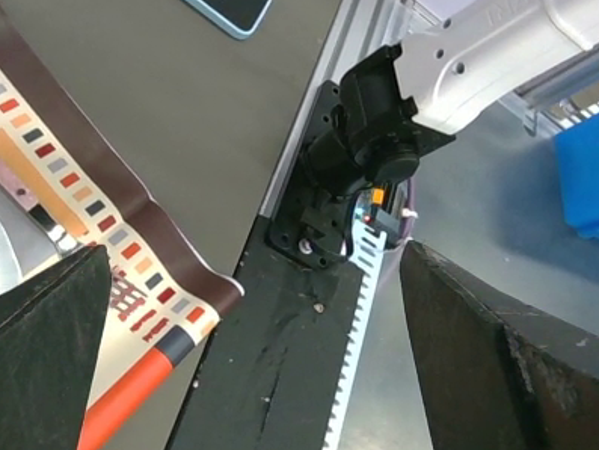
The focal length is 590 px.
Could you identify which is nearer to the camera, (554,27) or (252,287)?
(554,27)

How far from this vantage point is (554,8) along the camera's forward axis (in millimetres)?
345

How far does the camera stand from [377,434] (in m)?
0.498

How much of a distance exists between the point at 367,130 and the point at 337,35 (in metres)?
0.238

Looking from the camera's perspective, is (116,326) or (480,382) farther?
(116,326)

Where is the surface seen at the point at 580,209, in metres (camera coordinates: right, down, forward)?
(0.336, -0.020, 0.736)

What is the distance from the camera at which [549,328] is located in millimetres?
96

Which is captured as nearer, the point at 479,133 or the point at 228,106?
the point at 228,106

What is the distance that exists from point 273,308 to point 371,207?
16.0cm

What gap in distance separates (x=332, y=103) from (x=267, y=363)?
0.264 m

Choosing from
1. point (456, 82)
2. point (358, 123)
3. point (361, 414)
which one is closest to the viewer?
point (456, 82)

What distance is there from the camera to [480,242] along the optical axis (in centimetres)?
65.2

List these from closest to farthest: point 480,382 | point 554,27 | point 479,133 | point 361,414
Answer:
point 480,382
point 554,27
point 361,414
point 479,133

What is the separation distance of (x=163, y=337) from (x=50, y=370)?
0.309 m

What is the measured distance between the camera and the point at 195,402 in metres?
0.419

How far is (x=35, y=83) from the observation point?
42.4 centimetres

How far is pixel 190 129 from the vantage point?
493 mm

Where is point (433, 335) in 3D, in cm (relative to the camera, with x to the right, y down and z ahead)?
(2.7, 2.3, 12.6)

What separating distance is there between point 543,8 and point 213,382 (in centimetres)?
32.8

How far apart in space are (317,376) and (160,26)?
32.9cm

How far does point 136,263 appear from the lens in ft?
1.387

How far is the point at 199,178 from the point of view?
48.2cm

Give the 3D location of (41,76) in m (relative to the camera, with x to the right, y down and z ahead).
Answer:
(-0.198, -0.113, 0.429)
